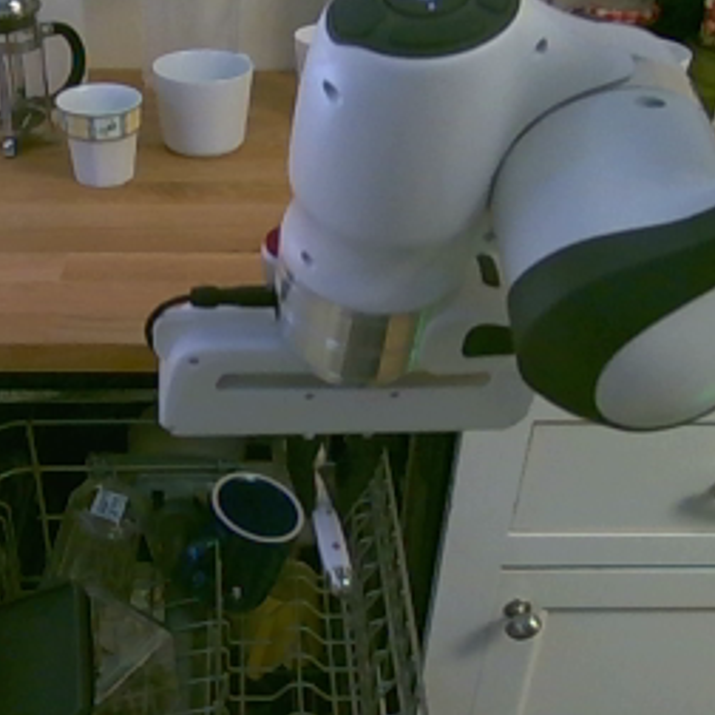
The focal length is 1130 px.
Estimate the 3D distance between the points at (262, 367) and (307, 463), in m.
0.101
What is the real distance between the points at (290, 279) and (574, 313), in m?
0.145
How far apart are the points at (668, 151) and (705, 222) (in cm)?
5.1
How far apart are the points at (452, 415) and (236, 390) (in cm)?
12.0
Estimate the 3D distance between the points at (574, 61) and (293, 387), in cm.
21.2
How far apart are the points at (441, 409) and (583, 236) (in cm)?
19.4
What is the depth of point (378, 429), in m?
0.620
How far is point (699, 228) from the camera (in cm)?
39.4
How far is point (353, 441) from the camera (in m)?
0.638
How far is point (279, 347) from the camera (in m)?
0.560
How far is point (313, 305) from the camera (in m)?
0.514
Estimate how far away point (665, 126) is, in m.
0.440
